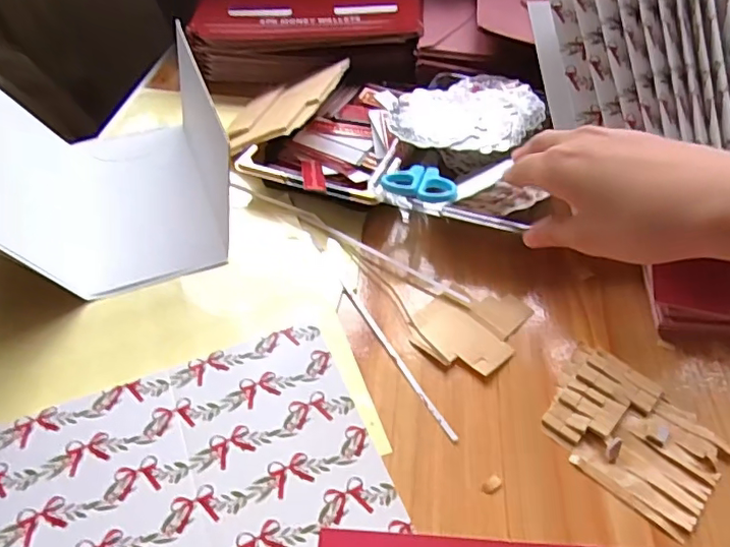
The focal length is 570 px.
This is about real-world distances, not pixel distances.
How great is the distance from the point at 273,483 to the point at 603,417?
6.69 inches

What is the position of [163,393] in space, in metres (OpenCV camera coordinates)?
(-0.107, 0.064, 0.312)

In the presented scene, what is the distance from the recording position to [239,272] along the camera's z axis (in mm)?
373

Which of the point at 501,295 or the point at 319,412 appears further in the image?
the point at 501,295

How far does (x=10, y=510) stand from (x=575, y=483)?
264 millimetres

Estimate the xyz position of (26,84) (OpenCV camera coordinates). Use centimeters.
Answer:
(-43.0, -24.1, 75.4)

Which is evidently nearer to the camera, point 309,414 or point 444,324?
point 309,414

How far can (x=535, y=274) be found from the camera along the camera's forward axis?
1.218 feet

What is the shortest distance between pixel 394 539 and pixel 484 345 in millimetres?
120

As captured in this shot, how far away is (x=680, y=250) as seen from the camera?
206 millimetres

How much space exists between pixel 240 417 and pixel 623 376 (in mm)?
208

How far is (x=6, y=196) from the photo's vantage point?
51.9 centimetres

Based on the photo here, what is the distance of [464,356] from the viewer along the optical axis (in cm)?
32.0

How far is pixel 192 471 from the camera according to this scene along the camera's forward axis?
0.923ft

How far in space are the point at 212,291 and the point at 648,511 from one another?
10.58 inches

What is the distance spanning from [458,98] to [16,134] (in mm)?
394

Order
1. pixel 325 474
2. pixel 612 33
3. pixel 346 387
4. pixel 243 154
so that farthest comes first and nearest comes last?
pixel 243 154, pixel 612 33, pixel 346 387, pixel 325 474

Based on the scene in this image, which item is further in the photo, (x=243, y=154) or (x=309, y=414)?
(x=243, y=154)

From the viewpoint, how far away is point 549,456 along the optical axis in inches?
11.09

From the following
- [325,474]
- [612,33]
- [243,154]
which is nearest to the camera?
[325,474]

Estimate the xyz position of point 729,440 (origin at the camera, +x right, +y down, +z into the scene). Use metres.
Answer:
(0.188, 0.087, 0.284)

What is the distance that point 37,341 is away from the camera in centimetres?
33.6

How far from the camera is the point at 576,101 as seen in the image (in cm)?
35.7
